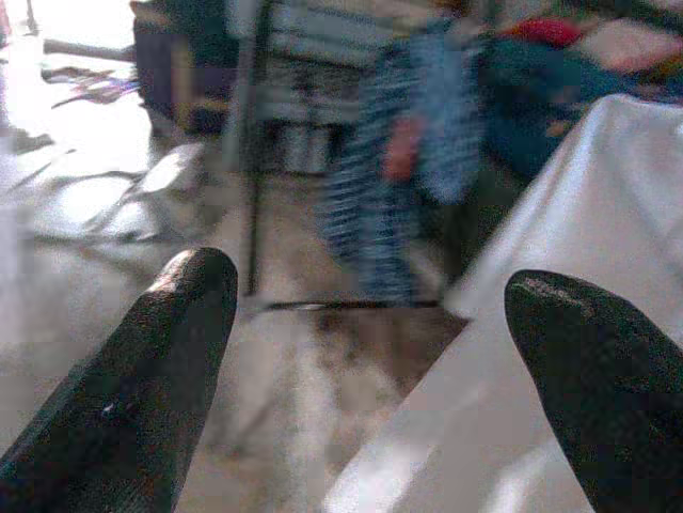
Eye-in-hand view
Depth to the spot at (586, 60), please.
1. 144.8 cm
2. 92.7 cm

2

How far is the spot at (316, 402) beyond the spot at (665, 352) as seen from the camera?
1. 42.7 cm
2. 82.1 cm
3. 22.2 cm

2

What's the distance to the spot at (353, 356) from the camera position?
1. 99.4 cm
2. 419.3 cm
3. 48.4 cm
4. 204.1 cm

1

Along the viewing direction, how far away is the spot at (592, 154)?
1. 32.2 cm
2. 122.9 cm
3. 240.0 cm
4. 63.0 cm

1

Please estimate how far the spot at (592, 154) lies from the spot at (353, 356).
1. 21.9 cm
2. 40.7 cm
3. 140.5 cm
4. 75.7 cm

4

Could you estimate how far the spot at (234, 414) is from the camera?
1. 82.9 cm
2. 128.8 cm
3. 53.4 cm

1

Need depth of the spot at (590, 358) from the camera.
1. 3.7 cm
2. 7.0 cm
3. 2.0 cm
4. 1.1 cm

2

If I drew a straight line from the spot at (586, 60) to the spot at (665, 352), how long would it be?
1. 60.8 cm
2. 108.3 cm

2

